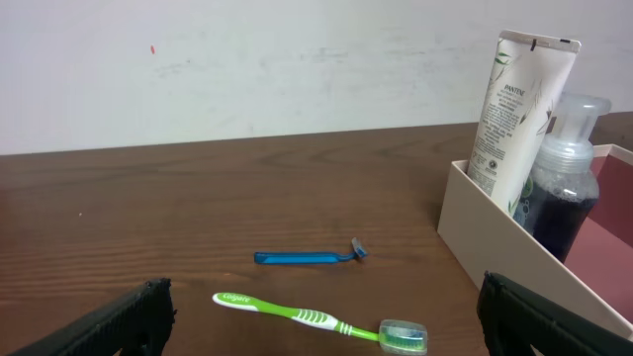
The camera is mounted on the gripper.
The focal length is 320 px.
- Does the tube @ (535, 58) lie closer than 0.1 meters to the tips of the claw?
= no
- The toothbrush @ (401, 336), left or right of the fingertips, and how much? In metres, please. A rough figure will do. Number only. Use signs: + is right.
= 0.06
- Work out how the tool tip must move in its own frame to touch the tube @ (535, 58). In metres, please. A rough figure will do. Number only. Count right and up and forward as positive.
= (0.16, 0.05, 0.18)
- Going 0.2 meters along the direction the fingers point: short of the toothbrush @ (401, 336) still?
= no
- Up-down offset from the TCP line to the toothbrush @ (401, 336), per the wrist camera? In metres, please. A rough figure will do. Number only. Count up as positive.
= -0.15
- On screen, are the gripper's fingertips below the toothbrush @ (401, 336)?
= no
